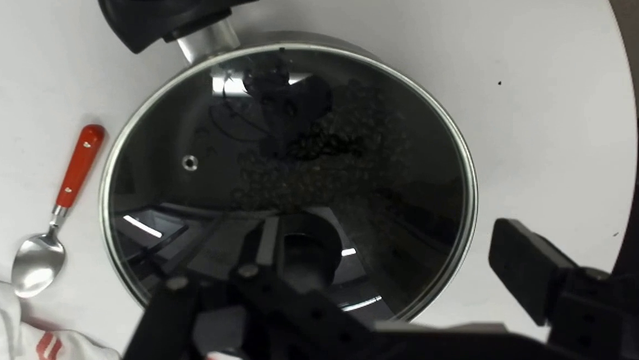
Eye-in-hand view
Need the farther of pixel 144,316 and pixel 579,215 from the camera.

Pixel 579,215.

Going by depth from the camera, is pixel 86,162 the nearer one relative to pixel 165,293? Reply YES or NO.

NO.

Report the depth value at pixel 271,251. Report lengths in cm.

Roughly 13.2cm.

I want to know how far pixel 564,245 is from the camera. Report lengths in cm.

Roughly 44.3cm.

